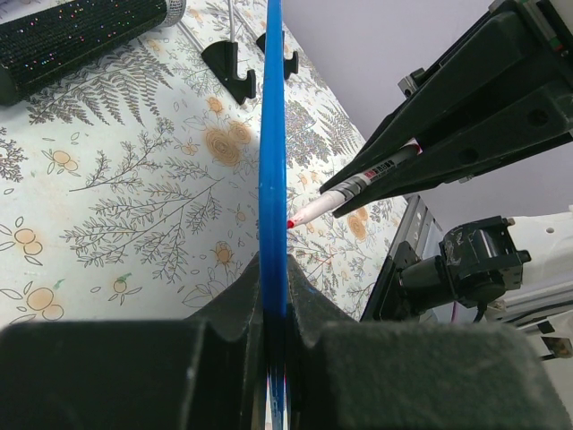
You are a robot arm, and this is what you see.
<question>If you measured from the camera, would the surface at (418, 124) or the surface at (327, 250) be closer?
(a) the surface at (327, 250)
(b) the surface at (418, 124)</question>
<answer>(b)</answer>
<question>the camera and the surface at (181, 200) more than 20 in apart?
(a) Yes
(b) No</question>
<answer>(b)</answer>
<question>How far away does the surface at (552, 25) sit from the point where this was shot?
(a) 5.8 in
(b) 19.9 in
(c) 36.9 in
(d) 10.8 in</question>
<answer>(a)</answer>
